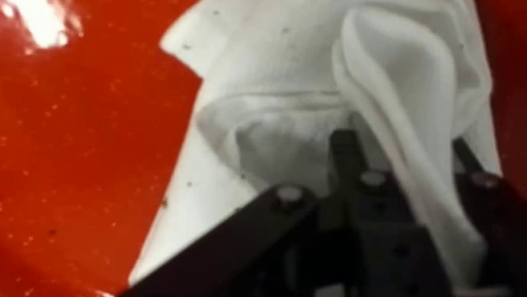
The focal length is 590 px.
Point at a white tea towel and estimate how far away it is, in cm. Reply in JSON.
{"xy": [334, 32], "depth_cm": 14.8}
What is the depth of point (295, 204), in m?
0.116
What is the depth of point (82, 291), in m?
0.219
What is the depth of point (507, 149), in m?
0.172
